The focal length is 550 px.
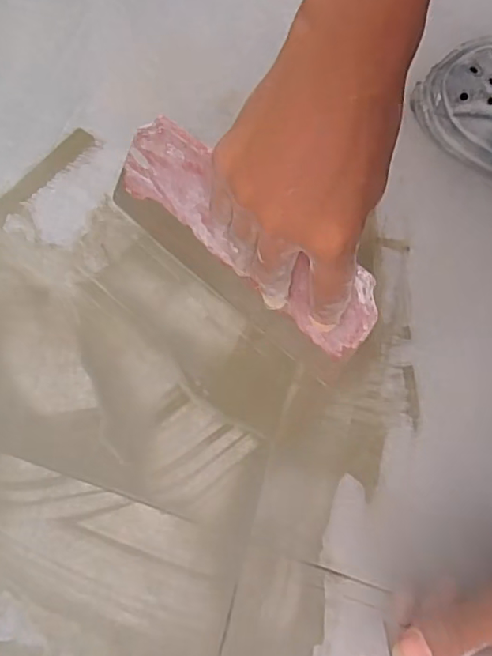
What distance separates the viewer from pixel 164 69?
448 mm

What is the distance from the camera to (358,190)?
24.9 centimetres

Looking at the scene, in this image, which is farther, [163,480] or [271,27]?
[271,27]

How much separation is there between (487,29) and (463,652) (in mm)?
543

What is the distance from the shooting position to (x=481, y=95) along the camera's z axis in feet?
1.38

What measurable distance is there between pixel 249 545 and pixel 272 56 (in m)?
0.38

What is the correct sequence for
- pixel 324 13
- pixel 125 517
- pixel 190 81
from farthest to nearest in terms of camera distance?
pixel 190 81, pixel 125 517, pixel 324 13

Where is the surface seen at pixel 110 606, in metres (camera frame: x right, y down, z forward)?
(-0.092, 0.178, 0.388)

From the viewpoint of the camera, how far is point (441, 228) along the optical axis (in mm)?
450

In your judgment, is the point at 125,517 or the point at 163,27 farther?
the point at 163,27

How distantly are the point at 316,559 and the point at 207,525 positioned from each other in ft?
0.25

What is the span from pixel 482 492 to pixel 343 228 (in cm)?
25.1

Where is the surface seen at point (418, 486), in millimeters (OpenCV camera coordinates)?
(114, 103, 420)

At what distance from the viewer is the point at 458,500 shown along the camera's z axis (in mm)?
419

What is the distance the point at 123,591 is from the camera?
0.39 metres

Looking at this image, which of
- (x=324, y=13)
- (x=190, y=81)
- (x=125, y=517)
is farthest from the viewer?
(x=190, y=81)

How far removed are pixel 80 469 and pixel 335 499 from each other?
178 millimetres

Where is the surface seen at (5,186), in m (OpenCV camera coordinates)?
(-0.198, -0.116, 0.417)

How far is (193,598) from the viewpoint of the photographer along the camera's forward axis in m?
0.39

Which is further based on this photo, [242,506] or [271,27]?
[271,27]

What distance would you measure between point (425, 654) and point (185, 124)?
0.38 meters

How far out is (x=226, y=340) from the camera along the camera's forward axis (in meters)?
0.42

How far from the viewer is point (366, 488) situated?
1.375 ft
